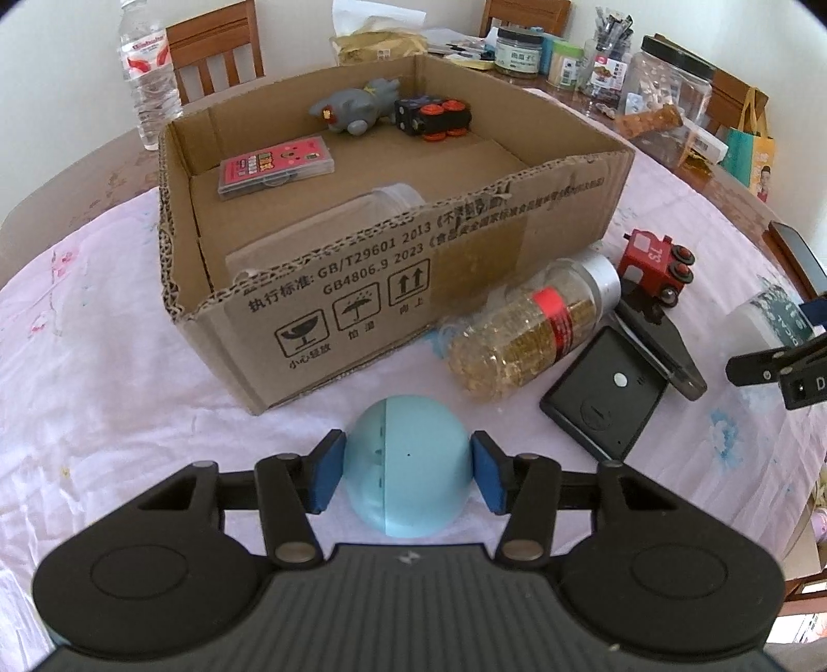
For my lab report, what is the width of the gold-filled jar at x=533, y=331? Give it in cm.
4 cm, roughly.
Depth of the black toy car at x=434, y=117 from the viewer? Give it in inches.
Depth: 11 in.
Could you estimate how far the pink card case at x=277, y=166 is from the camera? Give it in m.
Approximately 0.25 m.
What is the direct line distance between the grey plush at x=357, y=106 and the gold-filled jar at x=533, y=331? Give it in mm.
They're about 233 mm apart.
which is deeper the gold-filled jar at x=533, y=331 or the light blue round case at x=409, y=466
It's the gold-filled jar.
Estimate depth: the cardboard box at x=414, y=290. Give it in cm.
Maybe 16 cm.
